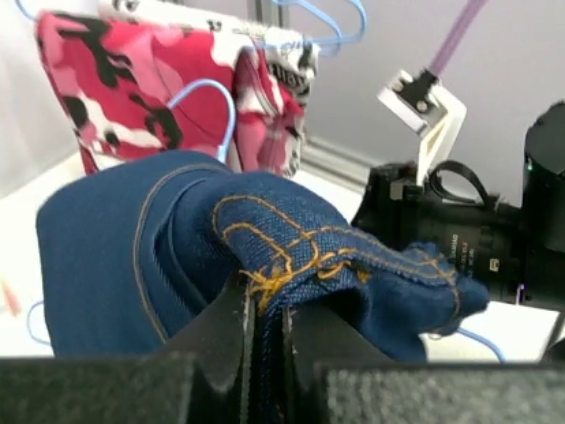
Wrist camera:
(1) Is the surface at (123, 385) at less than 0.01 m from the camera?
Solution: Nope.
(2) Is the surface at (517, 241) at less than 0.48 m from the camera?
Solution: Yep.
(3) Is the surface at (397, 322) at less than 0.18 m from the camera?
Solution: Yep.
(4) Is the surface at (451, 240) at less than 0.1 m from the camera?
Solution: Nope.
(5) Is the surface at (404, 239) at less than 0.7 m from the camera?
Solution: Yep.
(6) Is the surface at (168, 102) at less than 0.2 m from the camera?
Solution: Nope.
